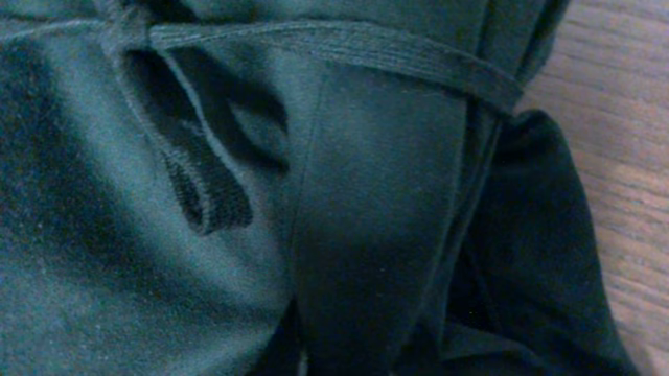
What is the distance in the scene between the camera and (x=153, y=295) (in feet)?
0.420

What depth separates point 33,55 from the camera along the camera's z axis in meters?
0.142

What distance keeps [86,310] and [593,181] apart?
187 millimetres

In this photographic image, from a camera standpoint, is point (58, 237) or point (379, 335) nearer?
point (379, 335)

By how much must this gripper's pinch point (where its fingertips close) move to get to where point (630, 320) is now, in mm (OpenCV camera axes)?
(89, 5, 5)

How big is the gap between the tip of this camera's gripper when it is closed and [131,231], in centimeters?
9.0

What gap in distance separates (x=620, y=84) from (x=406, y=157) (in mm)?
80

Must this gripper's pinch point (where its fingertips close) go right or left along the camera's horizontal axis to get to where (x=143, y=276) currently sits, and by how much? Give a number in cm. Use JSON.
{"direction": "left", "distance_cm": 7.3}

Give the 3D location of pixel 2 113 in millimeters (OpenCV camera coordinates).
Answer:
(-140, -32, 141)

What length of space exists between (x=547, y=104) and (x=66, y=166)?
0.603 feet

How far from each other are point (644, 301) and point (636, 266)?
1.0 cm

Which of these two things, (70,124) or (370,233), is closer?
(370,233)

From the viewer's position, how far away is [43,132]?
0.142 metres

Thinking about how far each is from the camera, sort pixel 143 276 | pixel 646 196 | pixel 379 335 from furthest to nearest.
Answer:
pixel 143 276
pixel 646 196
pixel 379 335

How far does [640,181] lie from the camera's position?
10.0 centimetres

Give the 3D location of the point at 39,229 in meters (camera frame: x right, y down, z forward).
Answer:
(-0.123, 0.017, 0.138)

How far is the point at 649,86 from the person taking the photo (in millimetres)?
100

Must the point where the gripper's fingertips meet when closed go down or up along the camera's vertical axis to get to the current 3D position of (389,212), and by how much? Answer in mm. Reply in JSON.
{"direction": "up", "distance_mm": 29}

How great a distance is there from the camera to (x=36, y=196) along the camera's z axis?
0.140 meters

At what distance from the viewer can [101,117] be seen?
0.453ft

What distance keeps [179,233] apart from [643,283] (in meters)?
0.153

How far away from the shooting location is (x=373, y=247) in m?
0.075

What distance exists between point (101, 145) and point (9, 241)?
55mm

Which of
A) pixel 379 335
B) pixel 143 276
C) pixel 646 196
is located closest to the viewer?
pixel 379 335

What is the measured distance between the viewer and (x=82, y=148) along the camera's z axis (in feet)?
0.459

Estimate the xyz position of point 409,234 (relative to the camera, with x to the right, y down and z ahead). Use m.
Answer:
(0.016, 0.010, 0.075)

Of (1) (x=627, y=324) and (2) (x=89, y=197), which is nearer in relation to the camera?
(1) (x=627, y=324)
